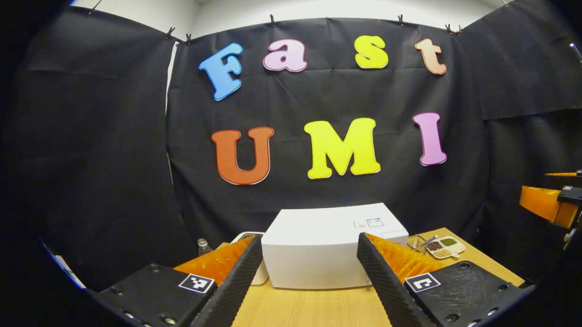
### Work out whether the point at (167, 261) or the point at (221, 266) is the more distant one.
the point at (167, 261)

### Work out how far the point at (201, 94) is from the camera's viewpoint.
895 mm

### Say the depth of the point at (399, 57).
797 mm

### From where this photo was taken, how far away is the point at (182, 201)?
900 mm

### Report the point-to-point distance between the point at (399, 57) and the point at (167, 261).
1734 mm

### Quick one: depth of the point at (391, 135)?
835 mm

